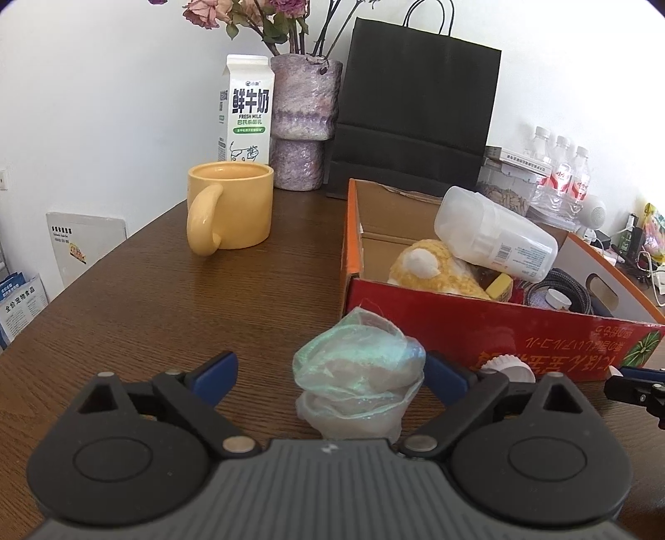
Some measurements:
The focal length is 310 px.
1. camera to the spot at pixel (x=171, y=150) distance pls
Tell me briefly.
0.609 meters or so.
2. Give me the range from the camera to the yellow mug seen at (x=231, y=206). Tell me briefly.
It's roughly 0.285 meters from the lens.
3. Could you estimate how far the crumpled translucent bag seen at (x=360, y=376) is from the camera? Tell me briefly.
The crumpled translucent bag seen at (x=360, y=376) sits about 0.122 meters away.
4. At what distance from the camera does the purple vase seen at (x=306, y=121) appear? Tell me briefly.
It's about 0.454 meters away.
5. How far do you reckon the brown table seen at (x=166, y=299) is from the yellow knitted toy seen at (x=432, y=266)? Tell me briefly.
Best guess: 0.206 meters.
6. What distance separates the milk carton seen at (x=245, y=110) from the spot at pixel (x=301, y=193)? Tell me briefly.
Around 0.174 meters, point to point.
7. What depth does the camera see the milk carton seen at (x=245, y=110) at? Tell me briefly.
0.408 meters, roughly.
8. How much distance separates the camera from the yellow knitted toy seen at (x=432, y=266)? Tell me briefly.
0.200 meters from the camera.
